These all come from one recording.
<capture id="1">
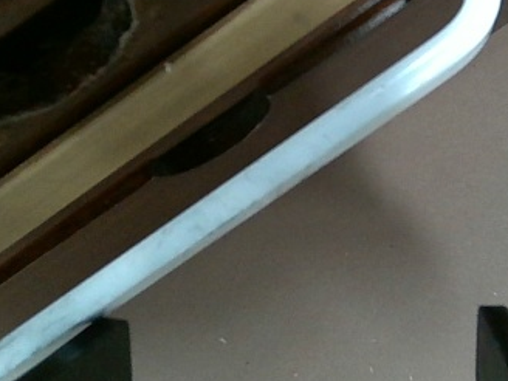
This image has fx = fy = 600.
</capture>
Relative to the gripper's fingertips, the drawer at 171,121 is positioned three centimetres to the left, six centimetres up and two centimetres back.
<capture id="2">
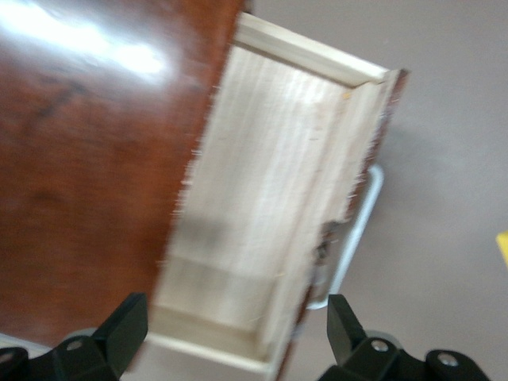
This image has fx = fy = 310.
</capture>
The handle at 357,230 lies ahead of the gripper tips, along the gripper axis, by sixteen centimetres.
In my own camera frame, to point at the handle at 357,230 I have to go up.
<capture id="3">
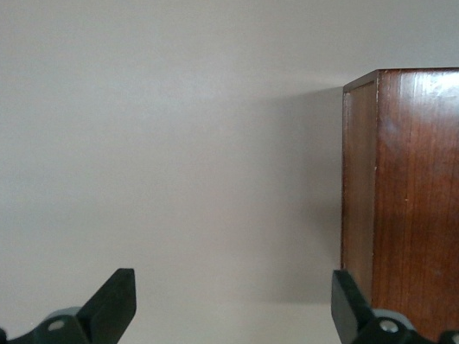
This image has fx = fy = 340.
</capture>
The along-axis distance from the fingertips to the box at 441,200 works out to twenty-three centimetres.
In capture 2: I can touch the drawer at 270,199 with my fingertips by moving three centimetres to the right, four centimetres up and nineteen centimetres forward.
